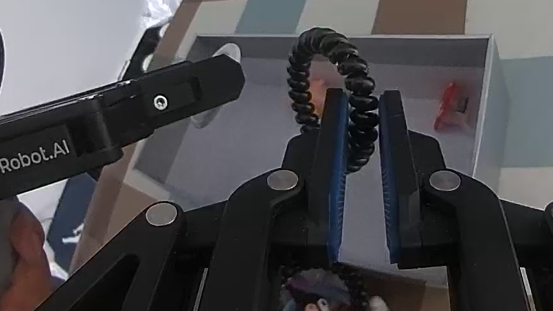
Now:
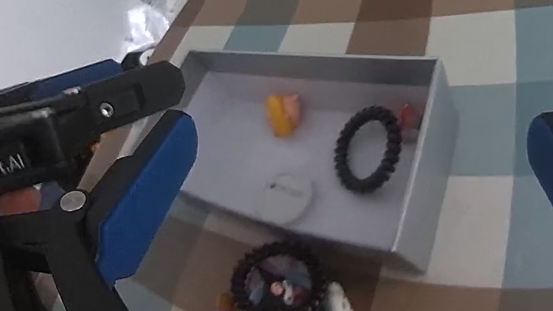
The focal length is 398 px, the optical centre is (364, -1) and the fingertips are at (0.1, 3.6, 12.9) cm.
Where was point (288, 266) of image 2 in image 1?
[322, 280]
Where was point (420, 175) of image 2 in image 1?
[478, 172]
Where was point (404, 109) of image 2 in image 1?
[447, 89]
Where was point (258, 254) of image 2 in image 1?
[289, 268]
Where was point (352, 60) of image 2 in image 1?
[395, 41]
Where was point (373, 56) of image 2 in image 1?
[419, 37]
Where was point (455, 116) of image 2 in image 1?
[506, 98]
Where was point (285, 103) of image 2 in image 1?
[311, 88]
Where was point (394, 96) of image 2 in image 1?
[439, 78]
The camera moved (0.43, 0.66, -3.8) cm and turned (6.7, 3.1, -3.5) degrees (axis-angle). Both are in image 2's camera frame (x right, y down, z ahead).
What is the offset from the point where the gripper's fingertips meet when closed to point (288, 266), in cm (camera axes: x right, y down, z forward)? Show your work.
Match in image 1: (322, 280)
Lens distortion: noticeable, but triangulation still works here
Without the rotation = (322, 280) rotated by (-6.7, -3.1, 3.5) degrees = (274, 355)
Disparity in y = 355 − 266 = 89 px
Pixels from centre = 355 − (-1) = 356 px
Depth = (focal length × move down − pixels from centre × move ahead) ÷ disparity = (398 × 0.66 − 356 × (-3.8)) ÷ 89 = (262.68 − (-1352.8)) ÷ 89 = 1615.48 ÷ 89 = 18.2 cm
Right of the camera ≈ -4.2 cm
Down from the camera ≈ 14.8 cm
From the fingertips = (right, down, depth) − fingertips = (-4.2, 14.8, 18.2) − (0.1, 3.6, 12.9) = (-4.3, 11.2, 5.3) cm
Between the fingers? no
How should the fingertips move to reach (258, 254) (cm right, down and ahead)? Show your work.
Match in image 1: (289, 268)
Lens distortion: noticeable, but triangulation still works here
Without the rotation = (289, 268) rotated by (-6.7, -3.1, 3.5) degrees = (239, 340)
Disparity in y = 340 − 254 = 86 px
Pixels from centre = 340 − (-1) = 341 px
Depth = (focal length × move down − pixels from centre × move ahead) ÷ disparity = (398 × 0.66 − 341 × (-3.8)) ÷ 86 = (262.68 − (-1295.8)) ÷ 86 = 1558.48 ÷ 86 = 18.1 cm
Right of the camera ≈ -5.8 cm
Down from the camera ≈ 14.1 cm
From the fingertips = (right, down, depth) − fingertips = (-5.8, 14.1, 18.1) − (0.1, 3.6, 12.9) = (-5.9, 10.5, 5.2) cm
Between the fingers? no
